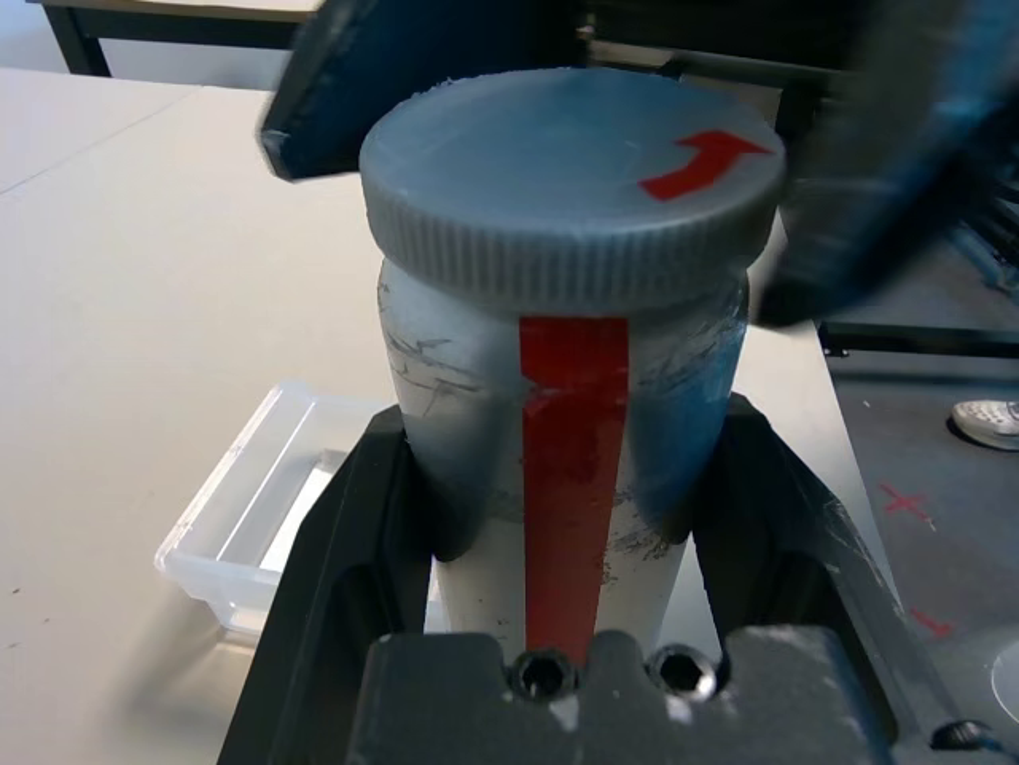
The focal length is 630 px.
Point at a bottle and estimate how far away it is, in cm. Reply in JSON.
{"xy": [558, 464], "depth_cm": 8.1}
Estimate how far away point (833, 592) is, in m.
0.071
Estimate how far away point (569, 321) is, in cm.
6.8
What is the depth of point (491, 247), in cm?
6.3
